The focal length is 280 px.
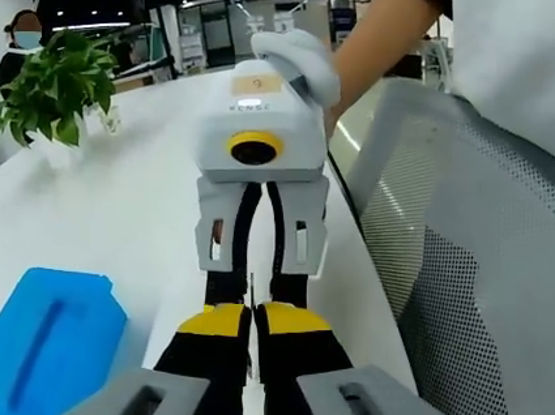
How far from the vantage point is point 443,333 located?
18.2 centimetres

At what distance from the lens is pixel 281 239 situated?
170mm

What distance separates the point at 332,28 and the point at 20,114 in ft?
19.30

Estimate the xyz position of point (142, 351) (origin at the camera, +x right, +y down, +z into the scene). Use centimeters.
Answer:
(-11.1, 12.8, 19.3)

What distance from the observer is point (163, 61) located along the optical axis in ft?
5.35

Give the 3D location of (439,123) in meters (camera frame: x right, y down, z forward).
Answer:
(0.170, -0.081, 0.241)

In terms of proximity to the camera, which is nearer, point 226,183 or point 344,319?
point 226,183

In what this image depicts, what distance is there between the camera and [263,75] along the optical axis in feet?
0.42

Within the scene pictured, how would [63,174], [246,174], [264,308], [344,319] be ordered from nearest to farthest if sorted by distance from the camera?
[264,308], [246,174], [344,319], [63,174]

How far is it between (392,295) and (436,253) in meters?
0.06

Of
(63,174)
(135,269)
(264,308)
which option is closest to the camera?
(264,308)

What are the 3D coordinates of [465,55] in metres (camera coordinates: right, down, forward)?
(0.173, -0.127, 0.175)

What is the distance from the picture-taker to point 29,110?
0.38 metres

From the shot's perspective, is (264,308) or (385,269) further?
(385,269)

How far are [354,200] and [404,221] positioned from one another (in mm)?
93

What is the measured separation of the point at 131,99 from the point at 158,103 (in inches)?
14.69

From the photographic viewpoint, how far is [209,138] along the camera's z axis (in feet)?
0.42

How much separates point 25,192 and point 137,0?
5.363 feet

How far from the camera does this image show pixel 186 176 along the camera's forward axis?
44.0 cm

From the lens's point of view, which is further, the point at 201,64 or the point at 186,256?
the point at 201,64

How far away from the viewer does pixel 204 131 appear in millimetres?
124

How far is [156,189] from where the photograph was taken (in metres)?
0.41

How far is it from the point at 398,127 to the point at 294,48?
8.59 inches
